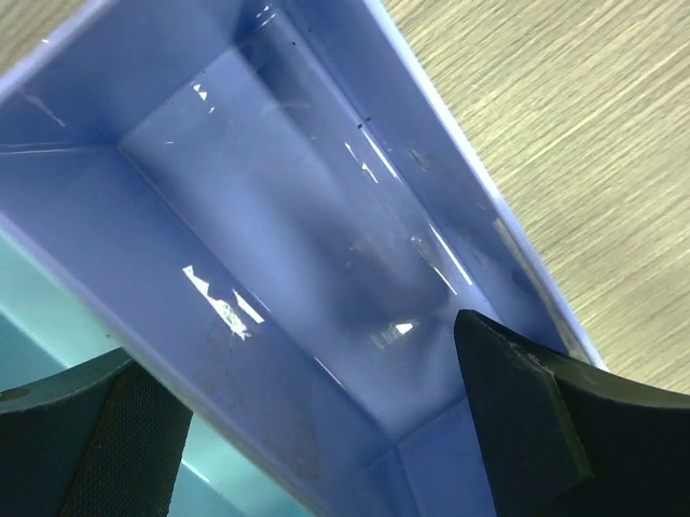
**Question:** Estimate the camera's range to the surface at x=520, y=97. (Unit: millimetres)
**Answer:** 142mm

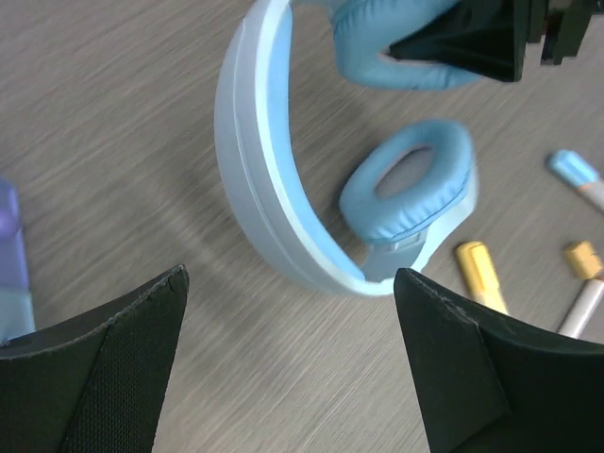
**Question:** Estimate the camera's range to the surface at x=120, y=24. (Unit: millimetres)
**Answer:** 298mm

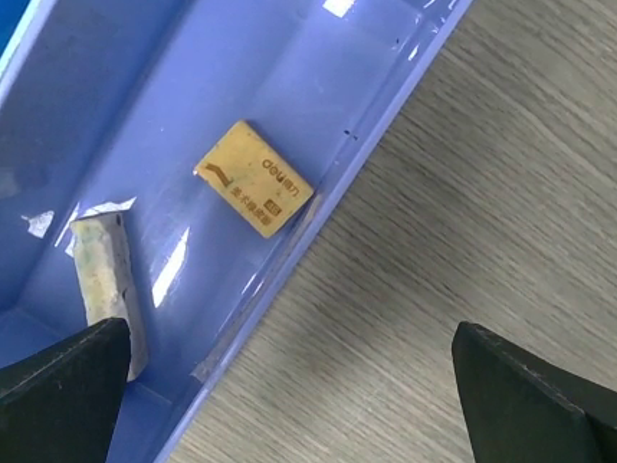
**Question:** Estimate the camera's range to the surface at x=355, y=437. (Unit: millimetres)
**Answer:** 202mm

